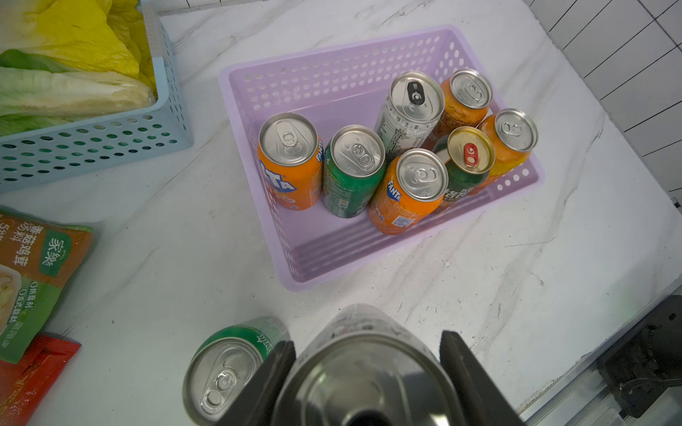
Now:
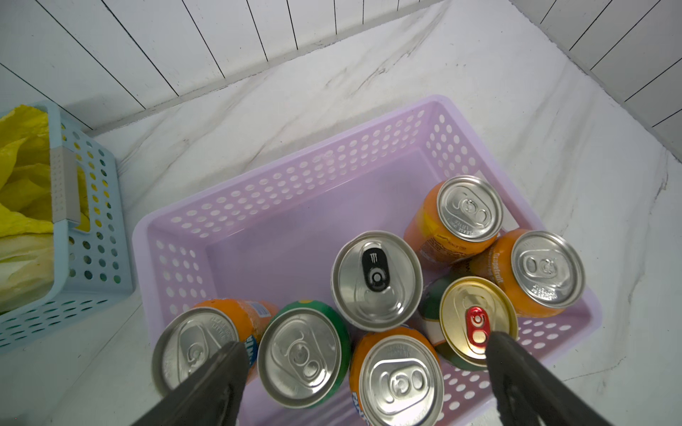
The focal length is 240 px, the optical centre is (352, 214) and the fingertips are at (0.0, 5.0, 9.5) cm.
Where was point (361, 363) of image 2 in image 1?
[396, 163]
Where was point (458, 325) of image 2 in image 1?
[458, 153]
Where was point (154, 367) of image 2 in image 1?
[258, 144]
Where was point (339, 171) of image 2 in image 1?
[368, 77]
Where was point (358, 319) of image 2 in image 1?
[403, 116]
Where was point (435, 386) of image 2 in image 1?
[442, 179]
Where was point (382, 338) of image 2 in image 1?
[411, 149]
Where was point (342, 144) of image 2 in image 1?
[378, 48]
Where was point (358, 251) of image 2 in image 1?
[405, 82]
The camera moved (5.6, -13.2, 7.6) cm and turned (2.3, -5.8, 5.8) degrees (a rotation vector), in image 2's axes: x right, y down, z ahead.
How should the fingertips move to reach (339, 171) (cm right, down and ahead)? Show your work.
In image 1: (368, 77)
Lens distortion: small, but non-square pixels can throw off triangulation
Depth ≈ 29.1 cm
Right of the camera ≈ -1.6 cm
Down from the camera ≈ -4.8 cm
From the fingertips = (right, down, depth) − fingertips = (-1.6, -4.8, 29.1) − (0.0, 5.0, 9.5) = (-1.6, -9.8, 19.6) cm
Between the fingers? no
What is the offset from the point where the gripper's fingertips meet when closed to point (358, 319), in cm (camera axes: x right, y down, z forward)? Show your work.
In image 1: (403, 116)
Lens distortion: small, but non-square pixels can throw off triangulation
Depth ≈ 13.7 cm
Right of the camera ≈ 0.3 cm
Down from the camera ≈ 5.6 cm
From the fingertips = (right, down, depth) − fingertips = (0.3, 5.6, 13.7) − (0.0, 5.0, 9.5) = (0.3, 0.6, 4.2) cm
Between the fingers? no
